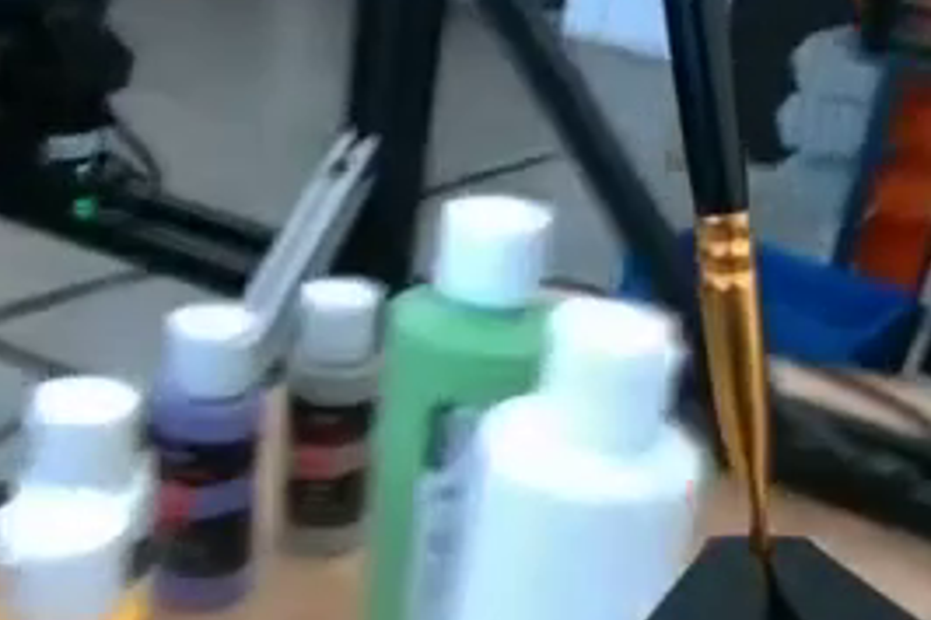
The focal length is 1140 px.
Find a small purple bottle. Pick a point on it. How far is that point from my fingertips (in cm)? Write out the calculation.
Where the fingertips would meet: at (751, 583), depth ≈ 10.9 cm
Small purple bottle: at (204, 411), depth ≈ 35.1 cm
Forward = object depth - fingertip depth = 35.1 - 10.9 = 24.2 cm
Right of the fingertips ≈ -14.6 cm
Down from the fingertips ≈ -1.2 cm
Total distance = √(forward² + right² + down²) = √(24.2² + (-14.6)² + (-1.2)²) = 28.3 cm
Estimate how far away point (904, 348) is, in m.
2.185
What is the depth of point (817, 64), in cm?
241.9
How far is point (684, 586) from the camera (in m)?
0.093
